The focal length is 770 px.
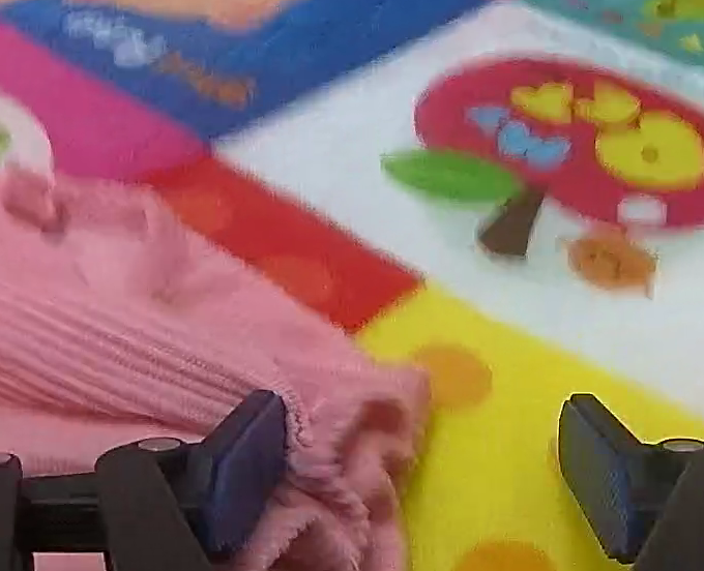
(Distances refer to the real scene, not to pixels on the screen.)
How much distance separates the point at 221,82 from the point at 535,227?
143 millimetres

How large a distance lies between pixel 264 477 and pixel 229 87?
21.3cm

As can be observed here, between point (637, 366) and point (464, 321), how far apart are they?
0.049m

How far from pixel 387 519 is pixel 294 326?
0.047m

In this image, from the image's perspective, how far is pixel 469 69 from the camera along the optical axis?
12.50 inches

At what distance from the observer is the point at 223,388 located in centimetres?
14.2

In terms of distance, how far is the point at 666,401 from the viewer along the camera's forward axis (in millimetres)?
188

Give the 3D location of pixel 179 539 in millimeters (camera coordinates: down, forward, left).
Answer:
(26, 76, 18)

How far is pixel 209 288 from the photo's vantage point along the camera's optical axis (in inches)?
6.77

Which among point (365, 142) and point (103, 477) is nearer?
point (103, 477)

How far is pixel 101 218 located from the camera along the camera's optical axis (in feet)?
0.583

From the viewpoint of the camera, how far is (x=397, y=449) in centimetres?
15.3

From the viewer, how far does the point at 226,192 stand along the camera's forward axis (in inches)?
9.85

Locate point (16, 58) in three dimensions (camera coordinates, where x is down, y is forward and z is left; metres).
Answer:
(-0.100, 0.319, 0.155)

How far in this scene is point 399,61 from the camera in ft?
1.050

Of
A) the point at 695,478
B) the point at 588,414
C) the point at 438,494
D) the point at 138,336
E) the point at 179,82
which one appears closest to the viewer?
the point at 695,478

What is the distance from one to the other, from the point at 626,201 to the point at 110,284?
0.173 metres

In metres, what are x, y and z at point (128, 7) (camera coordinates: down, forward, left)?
(-0.137, 0.360, 0.114)

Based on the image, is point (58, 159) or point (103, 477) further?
point (58, 159)

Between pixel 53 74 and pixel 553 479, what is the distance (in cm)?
25.9

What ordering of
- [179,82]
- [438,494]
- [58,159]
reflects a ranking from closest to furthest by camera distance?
[438,494]
[58,159]
[179,82]

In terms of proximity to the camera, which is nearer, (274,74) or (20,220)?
(20,220)

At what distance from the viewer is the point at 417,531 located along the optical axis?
0.162 meters
